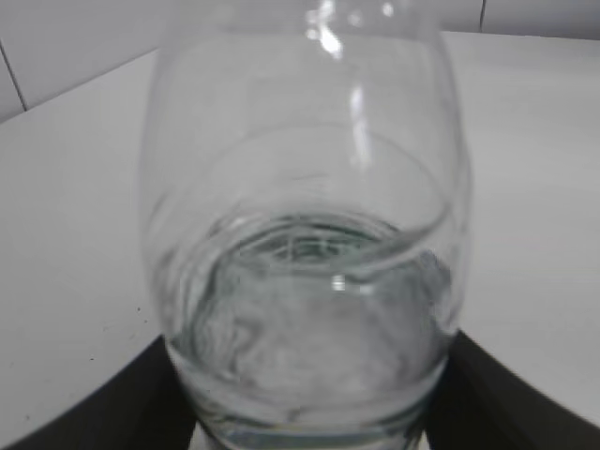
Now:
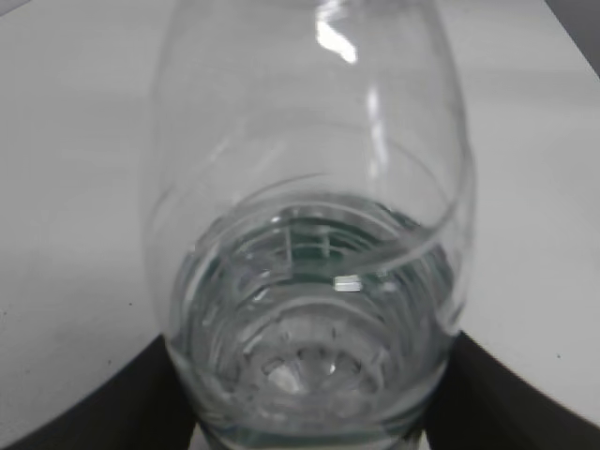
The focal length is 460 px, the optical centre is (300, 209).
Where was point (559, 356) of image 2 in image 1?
out of view
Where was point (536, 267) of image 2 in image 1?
out of view
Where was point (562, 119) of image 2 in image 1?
out of view
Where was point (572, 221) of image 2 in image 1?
out of view
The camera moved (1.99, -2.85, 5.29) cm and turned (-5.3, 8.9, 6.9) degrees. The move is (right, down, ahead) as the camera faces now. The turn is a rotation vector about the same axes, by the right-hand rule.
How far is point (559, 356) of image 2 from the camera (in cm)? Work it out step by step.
In image 1: out of view, so can't triangulate
Depth by eye ≈ 17.7 cm
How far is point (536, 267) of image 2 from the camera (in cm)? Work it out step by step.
In image 1: out of view, so can't triangulate
Depth by eye ≈ 21.1 cm
